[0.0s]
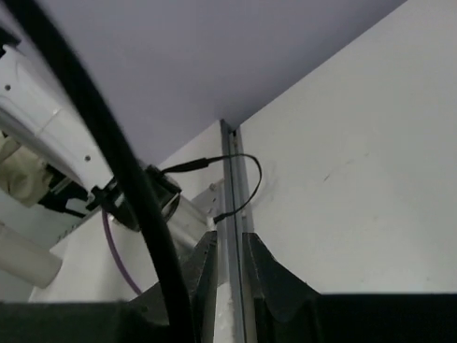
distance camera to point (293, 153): 52.9cm
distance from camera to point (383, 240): 34.6cm
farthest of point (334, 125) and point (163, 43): point (163, 43)
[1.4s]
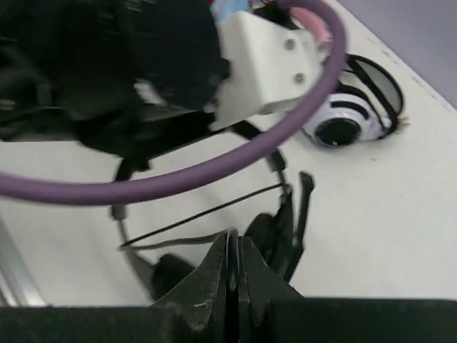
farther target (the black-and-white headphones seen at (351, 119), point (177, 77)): the black-and-white headphones seen at (351, 119)
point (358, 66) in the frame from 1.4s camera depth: 57.6cm
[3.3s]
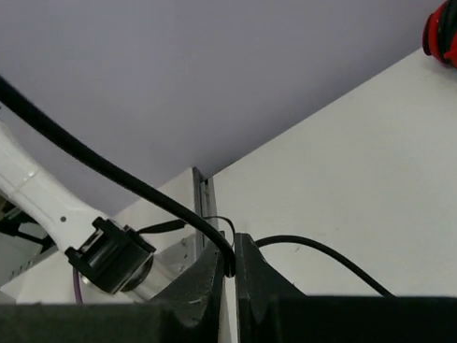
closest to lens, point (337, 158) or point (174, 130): point (337, 158)
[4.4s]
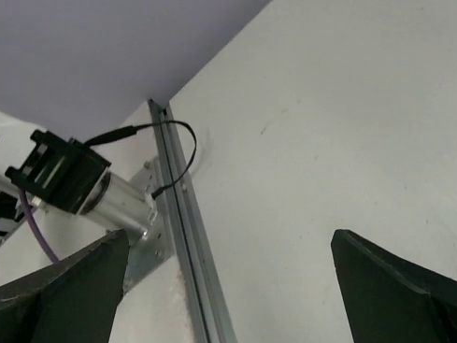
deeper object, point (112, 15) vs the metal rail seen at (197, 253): point (112, 15)
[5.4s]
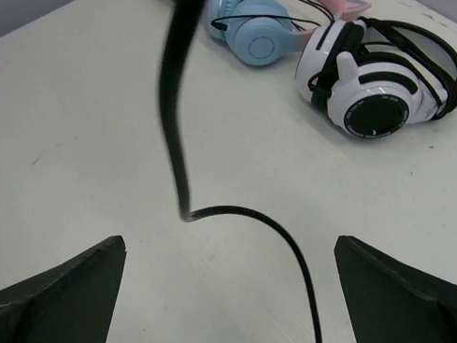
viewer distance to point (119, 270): 14.2cm
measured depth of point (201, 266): 37.2cm
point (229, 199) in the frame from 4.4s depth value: 41.3cm
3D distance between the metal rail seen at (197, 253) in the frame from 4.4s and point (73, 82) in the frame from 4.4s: 43.4cm
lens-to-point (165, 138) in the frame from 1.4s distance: 24.7cm
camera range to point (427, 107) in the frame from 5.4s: 39.9cm
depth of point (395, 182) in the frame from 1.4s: 55.7cm
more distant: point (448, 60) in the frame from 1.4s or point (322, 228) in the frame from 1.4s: point (448, 60) in the frame from 1.4s
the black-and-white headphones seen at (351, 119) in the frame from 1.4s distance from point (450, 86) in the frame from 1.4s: 26.8cm
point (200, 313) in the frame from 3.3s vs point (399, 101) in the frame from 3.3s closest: point (200, 313) in the frame from 3.3s
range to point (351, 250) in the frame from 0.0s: 36.3cm
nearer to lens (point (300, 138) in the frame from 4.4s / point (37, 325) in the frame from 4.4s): point (37, 325) in the frame from 4.4s
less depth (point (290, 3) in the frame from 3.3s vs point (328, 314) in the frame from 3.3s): point (328, 314) in the frame from 3.3s
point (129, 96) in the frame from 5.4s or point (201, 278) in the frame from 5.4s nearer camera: point (201, 278) in the frame from 5.4s
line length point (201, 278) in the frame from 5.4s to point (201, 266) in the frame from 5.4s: 1.1cm
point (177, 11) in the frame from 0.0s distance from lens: 62.3cm
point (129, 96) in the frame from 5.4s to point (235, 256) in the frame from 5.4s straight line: 26.4cm
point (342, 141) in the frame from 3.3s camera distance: 55.8cm
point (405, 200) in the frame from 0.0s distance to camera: 35.8cm
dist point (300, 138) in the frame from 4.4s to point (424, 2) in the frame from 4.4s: 18.7cm
